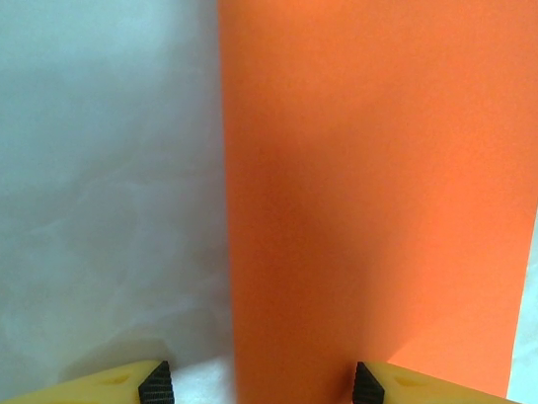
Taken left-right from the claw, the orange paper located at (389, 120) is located three centimetres to the right.
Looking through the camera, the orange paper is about nine centimetres away.
